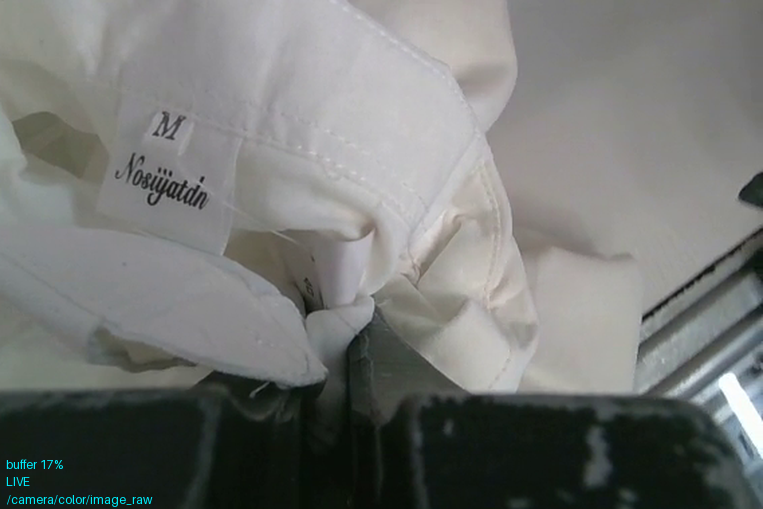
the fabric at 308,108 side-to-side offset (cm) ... left by 0.4
